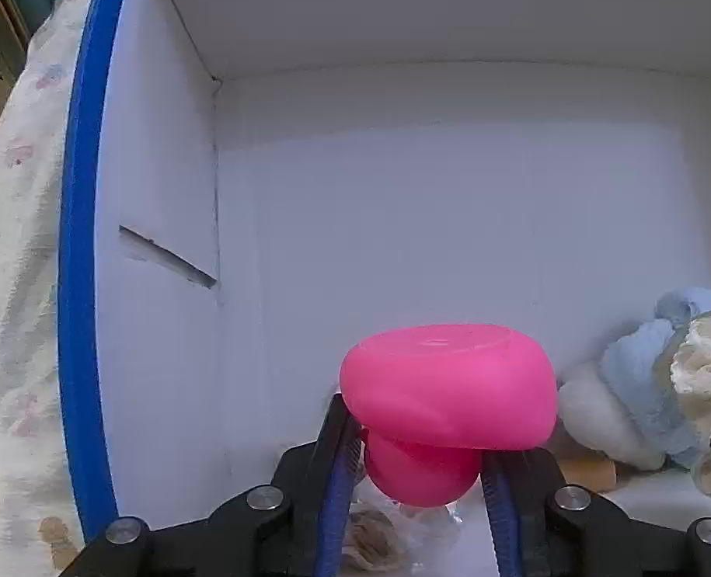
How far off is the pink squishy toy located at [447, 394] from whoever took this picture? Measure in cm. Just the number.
8.6
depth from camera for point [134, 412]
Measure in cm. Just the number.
11.5
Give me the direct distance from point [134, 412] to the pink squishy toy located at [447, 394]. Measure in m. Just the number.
0.083
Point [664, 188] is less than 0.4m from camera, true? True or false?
true
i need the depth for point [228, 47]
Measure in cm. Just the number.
20.0
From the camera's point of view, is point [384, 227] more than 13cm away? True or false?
true
